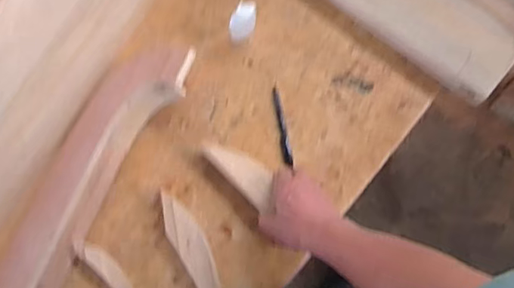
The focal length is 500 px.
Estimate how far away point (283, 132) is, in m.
0.772
